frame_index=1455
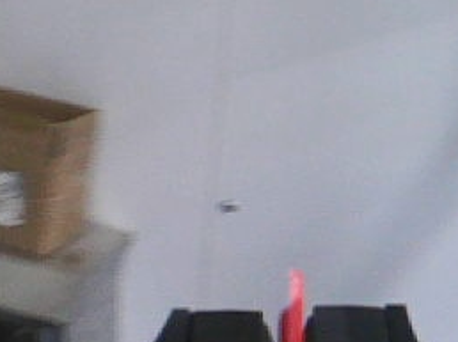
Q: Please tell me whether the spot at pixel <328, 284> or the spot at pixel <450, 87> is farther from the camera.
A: the spot at pixel <328, 284>
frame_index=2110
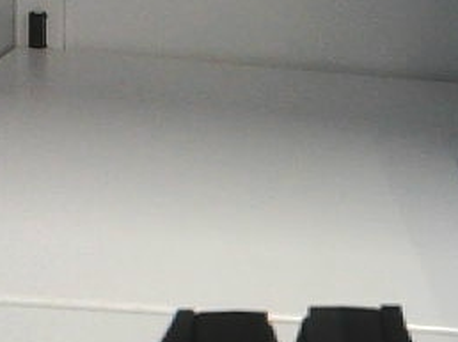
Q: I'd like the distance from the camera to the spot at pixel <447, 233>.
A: 31.7 cm
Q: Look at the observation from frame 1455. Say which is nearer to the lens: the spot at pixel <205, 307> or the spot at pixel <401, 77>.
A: the spot at pixel <401, 77>
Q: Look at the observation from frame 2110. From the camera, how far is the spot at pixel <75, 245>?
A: 28.4 cm
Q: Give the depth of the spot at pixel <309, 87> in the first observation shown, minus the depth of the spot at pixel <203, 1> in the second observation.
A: 53.0 cm
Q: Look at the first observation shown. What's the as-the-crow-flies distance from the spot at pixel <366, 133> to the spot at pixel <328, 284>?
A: 24.3 cm
